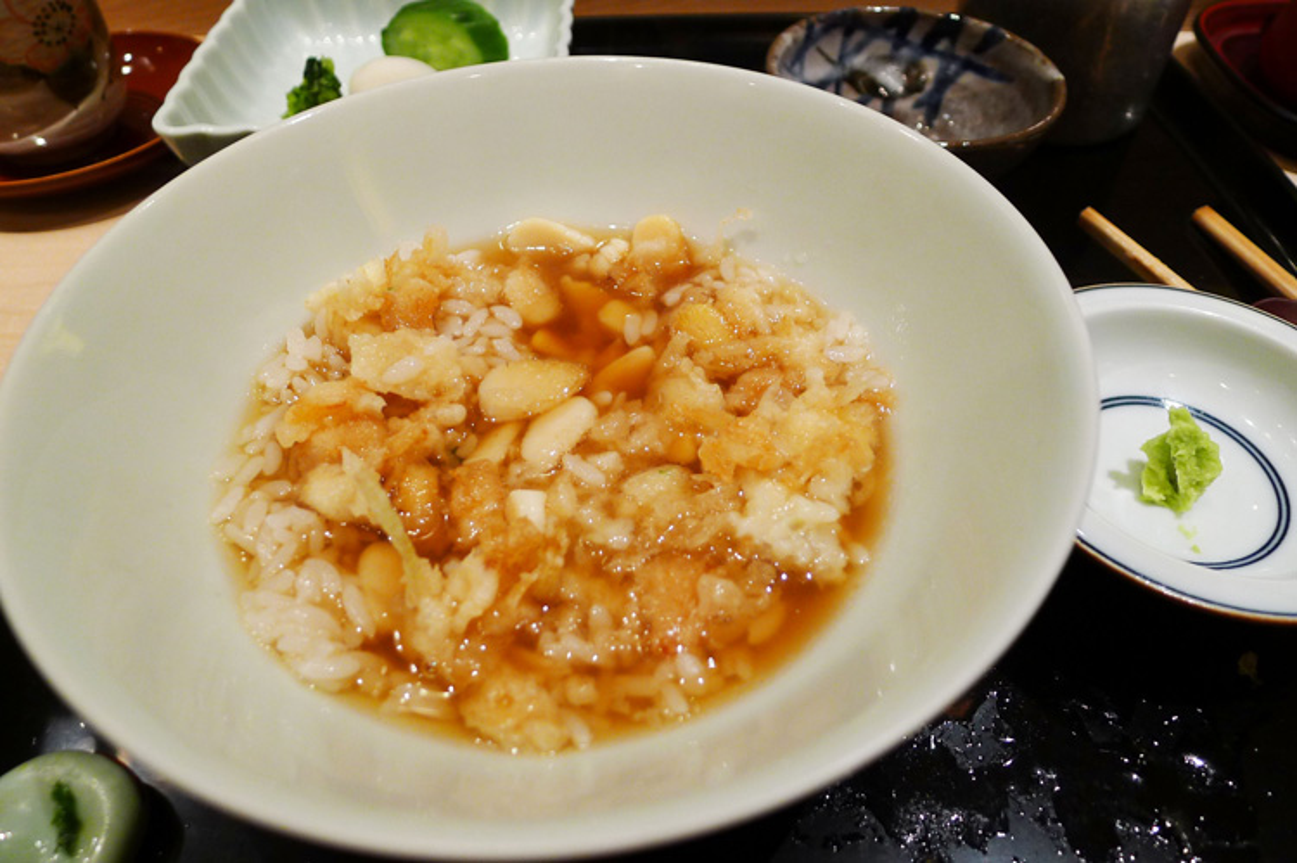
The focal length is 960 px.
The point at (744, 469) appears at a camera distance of 6.8 inches.
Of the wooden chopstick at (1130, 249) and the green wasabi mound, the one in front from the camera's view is the green wasabi mound.
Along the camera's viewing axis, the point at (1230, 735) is 6.4 inches out.
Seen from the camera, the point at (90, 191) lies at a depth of 10.1 inches.
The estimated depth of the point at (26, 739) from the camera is 6.4 inches.
